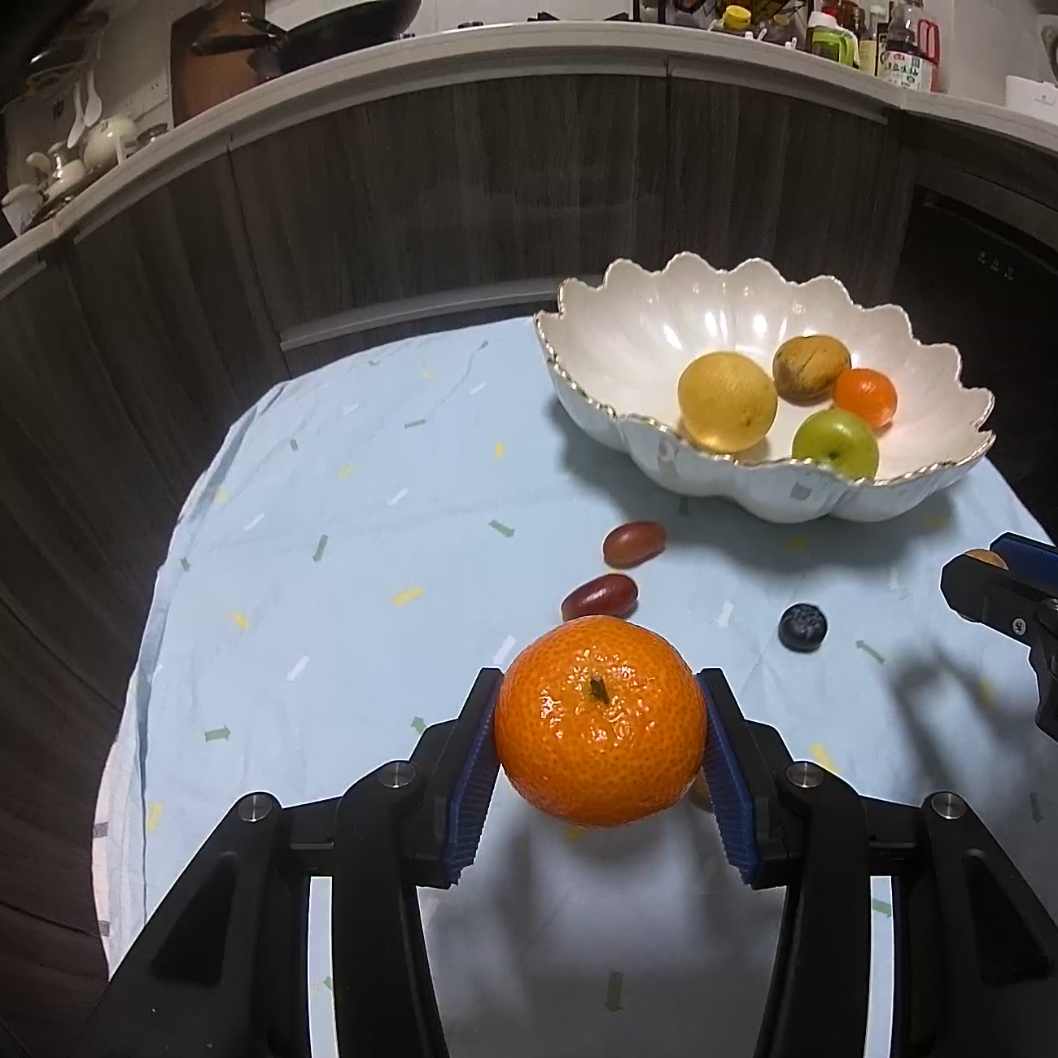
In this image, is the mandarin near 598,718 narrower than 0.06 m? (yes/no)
Yes.
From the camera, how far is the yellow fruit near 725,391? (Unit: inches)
About 9.5 in.
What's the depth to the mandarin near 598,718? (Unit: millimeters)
About 89 mm.
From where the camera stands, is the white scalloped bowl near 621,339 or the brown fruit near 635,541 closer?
The brown fruit.
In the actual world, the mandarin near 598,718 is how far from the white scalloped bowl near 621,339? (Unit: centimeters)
About 30.7 cm.
